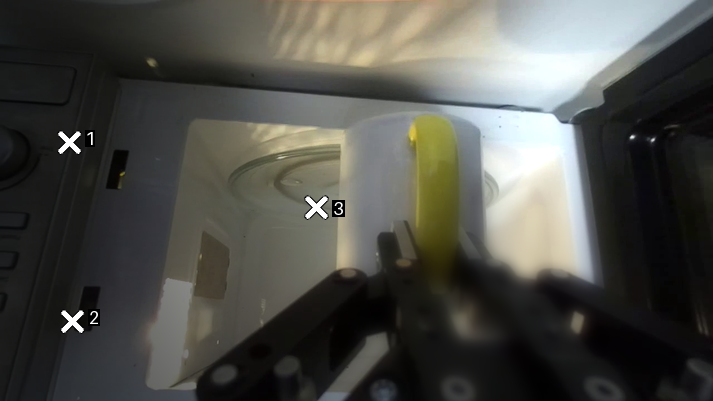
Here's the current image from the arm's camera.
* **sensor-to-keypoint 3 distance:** 0.464 m
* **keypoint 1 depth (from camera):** 0.230 m
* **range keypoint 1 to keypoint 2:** 0.108 m
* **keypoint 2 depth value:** 0.230 m
